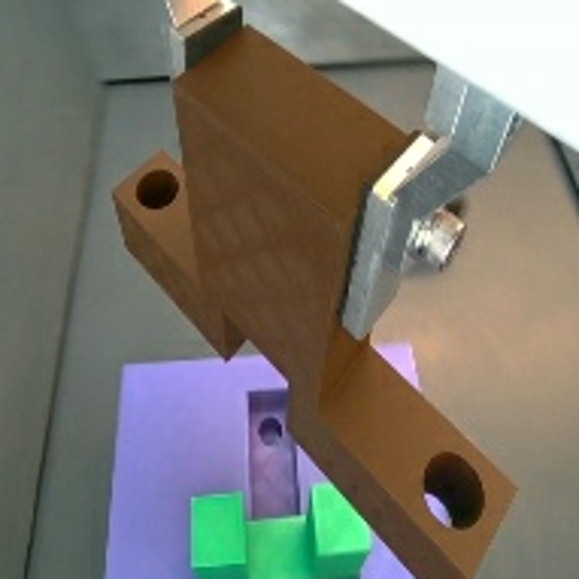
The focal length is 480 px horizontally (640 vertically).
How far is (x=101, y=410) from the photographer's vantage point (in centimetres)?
40.4

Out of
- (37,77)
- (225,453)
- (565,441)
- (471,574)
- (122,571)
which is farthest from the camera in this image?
(37,77)

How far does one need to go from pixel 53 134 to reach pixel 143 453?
0.313 metres

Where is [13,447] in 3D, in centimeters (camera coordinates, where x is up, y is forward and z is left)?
(-9.5, 35.8, 22.1)

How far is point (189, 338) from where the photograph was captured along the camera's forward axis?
0.441 m

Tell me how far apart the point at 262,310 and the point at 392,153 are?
0.203 feet

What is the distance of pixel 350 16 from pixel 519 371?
0.384 metres

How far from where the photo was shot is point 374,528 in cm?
18.5

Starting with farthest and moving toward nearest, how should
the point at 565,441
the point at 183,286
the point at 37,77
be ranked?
the point at 37,77 > the point at 565,441 > the point at 183,286

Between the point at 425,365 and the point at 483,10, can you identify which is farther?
the point at 425,365

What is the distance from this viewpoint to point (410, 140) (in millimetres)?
129

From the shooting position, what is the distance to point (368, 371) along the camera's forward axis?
0.601ft

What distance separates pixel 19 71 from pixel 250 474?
411 mm

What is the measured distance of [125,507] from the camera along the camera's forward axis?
0.314 metres

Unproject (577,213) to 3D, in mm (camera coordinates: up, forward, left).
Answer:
(59, 526, -303)

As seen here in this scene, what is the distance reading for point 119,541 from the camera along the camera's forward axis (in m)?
0.304

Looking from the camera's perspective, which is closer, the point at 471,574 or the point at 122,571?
the point at 471,574

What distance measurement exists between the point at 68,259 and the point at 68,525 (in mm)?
202

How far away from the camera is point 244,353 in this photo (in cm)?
43.6

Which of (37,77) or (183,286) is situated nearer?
(183,286)

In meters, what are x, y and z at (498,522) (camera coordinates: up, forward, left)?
(-0.058, 0.158, -0.069)

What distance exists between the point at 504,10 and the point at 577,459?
41.4cm

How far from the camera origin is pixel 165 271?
219mm
